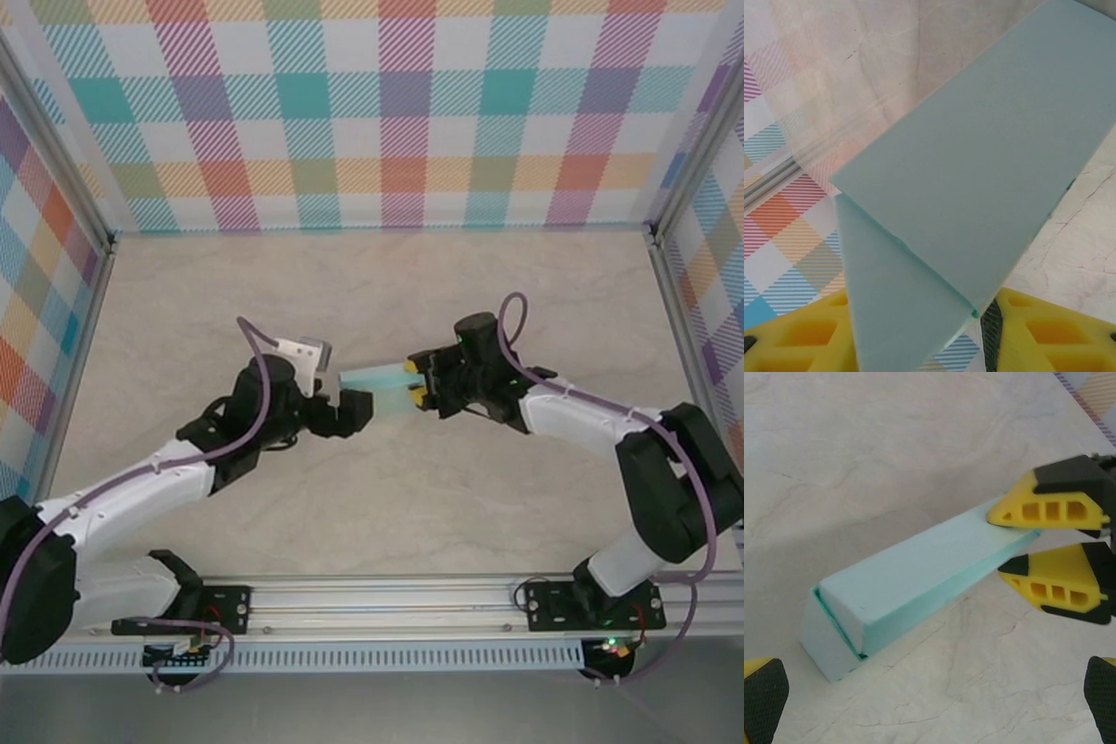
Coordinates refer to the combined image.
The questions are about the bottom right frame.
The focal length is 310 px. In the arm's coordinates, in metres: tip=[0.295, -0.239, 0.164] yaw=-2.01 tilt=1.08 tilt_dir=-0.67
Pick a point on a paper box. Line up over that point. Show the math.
Paper box: at (916, 582)
Spot straight below the gripper: (852, 718)
Error right in the image ≈ 0.003 m
Error up in the image ≈ 0.047 m
Image right, in the arm's axes = (cos(yaw), sin(yaw)) = (cos(-2.01), sin(-2.01)) = (-0.425, -0.905)
Image up, in the arm's axes = (-sin(yaw), cos(yaw)) = (0.905, -0.425)
Move = error right × image right + error up × image up = 0.003 × (-0.425, -0.905) + 0.047 × (0.905, -0.425) = (0.041, -0.023) m
Target = tip + move = (0.295, -0.239) + (0.041, -0.023) = (0.336, -0.262) m
Length of the move = √(0.041² + (-0.023)²) = 0.047 m
Lined up before moving (within 0.02 m)? 0.047 ≥ 0.02, so no
